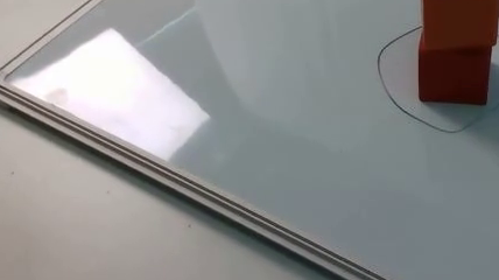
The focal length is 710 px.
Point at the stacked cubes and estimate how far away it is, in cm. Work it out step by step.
Pixel: (461, 25)
Opposite edges: (422, 22), (498, 23)
Apparent size = √((498 - 422)² + (23 - 22)²) = 76 px
True size ≈ 4.9 cm
Distance = focal length · true size / apparent size = 710 · 4.9 / 76 = 45.8 cm
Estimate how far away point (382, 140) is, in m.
0.51
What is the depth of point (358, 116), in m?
0.53
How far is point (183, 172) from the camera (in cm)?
50.9
